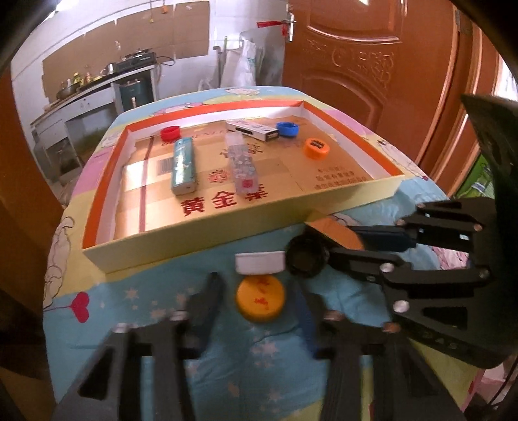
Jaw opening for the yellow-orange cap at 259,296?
2.9 cm
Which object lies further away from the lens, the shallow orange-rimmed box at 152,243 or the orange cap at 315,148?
the orange cap
